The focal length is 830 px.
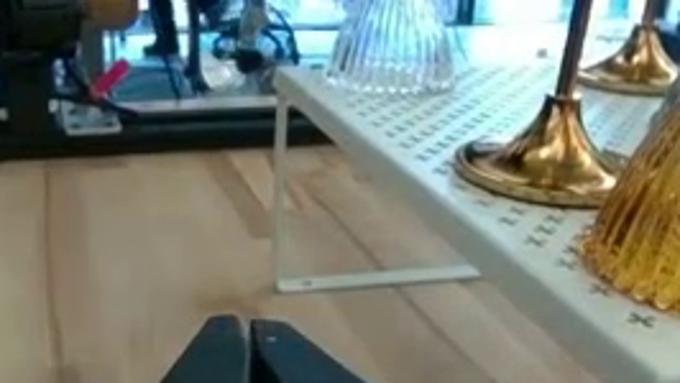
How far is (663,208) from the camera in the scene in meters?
0.227

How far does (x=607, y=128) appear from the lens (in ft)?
1.262

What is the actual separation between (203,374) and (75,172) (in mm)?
634

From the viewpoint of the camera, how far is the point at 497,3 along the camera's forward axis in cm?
388.3

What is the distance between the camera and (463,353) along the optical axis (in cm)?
46.1

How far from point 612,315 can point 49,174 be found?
550 millimetres

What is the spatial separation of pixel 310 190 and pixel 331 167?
62 mm

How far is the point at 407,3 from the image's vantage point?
42.8cm

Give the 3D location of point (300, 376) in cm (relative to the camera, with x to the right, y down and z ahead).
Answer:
(-0.4, 1.9, 8.5)

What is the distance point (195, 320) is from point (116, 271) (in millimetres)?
79

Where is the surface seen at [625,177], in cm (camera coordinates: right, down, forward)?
(7.6, -0.3, 24.3)

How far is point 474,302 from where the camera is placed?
52.0cm

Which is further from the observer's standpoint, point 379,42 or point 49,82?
point 49,82

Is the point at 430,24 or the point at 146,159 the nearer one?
the point at 430,24

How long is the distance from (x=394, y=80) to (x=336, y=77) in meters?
0.033

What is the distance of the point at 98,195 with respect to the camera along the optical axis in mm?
634

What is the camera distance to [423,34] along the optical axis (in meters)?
0.430

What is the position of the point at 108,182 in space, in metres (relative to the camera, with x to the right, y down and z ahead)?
(-0.192, -0.008, 0.666)

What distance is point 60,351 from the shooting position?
16.62 inches

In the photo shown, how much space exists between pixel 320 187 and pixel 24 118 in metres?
0.273
